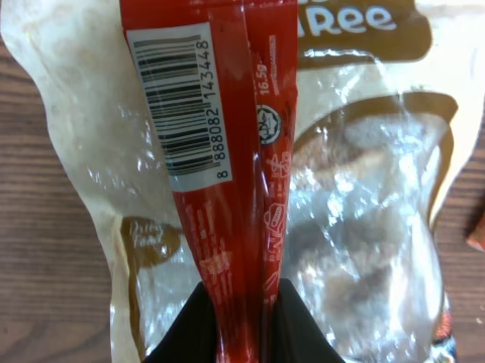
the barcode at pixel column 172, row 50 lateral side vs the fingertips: Left
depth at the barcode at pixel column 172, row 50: 6.1 centimeters
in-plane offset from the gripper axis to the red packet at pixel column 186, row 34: Left 0.8 centimeters / up 7.0 centimeters
